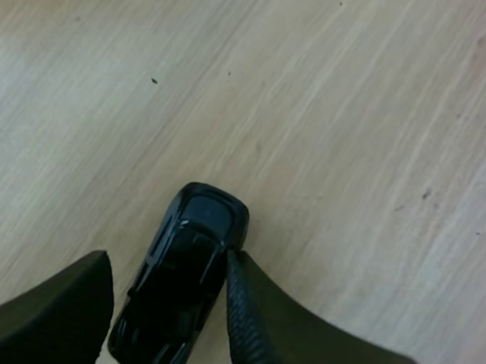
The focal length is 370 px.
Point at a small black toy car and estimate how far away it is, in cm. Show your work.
Pixel: (179, 281)
Opposite edges: (143, 264), (216, 299)
Apparent size = sqrt((216 - 143)**2 + (299 - 264)**2) = 81 px
Physical size ~ 2.7 cm
Distance from the camera = focal length * physical size / apparent size = 370 * 2.7 / 81 = 12.3 cm
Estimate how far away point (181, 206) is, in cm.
12.3
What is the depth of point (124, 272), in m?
0.14
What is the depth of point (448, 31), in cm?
14.4
